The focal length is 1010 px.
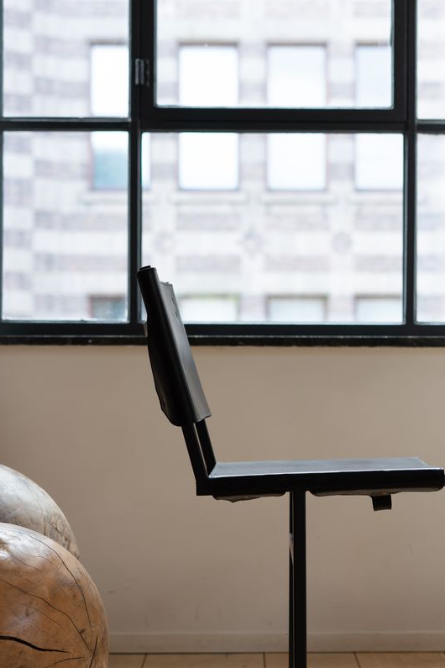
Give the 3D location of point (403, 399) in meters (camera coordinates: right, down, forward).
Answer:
(0.50, 0.18, 2.76)

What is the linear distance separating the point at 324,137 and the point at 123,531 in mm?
1251

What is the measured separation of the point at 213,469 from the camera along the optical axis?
6.65ft

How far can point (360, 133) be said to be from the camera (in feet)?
9.61

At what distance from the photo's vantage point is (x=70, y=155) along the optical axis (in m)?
2.95

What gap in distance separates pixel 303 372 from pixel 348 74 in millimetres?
878

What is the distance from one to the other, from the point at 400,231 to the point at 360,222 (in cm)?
12

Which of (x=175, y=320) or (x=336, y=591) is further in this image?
(x=336, y=591)

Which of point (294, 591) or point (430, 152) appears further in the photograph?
point (430, 152)

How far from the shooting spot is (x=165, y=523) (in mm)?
2745

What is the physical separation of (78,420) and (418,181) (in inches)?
46.3

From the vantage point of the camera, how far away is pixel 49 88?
9.72 ft

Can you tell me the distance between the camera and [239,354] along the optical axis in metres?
2.77

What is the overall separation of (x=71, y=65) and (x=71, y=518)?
1.28m

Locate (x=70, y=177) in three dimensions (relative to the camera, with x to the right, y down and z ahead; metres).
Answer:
(-0.43, -0.44, 2.94)

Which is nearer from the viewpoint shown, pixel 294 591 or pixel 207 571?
pixel 294 591

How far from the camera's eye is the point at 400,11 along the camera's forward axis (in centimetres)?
292

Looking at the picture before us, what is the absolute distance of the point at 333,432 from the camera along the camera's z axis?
109 inches

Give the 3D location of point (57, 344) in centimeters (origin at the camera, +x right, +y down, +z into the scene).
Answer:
(-45, 3, 279)

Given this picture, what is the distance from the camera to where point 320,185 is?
2934 mm

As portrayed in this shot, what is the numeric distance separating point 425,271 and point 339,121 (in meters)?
0.49
